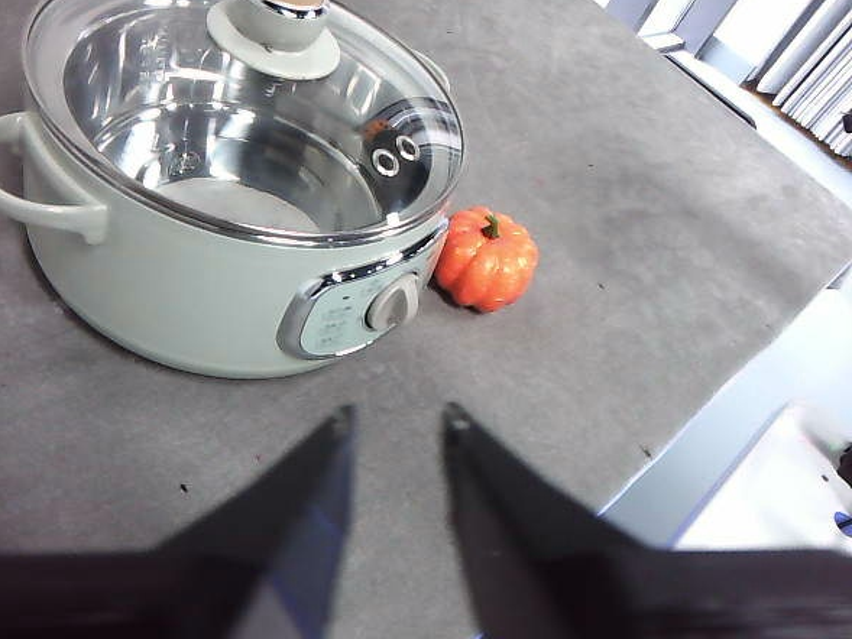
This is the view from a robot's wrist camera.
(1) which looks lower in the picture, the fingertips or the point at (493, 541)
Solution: the point at (493, 541)
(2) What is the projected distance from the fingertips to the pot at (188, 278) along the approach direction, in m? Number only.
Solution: 0.185
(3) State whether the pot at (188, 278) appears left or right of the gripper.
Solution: left
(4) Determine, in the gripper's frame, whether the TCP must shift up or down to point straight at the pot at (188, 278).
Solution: down
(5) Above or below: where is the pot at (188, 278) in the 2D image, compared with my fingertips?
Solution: above
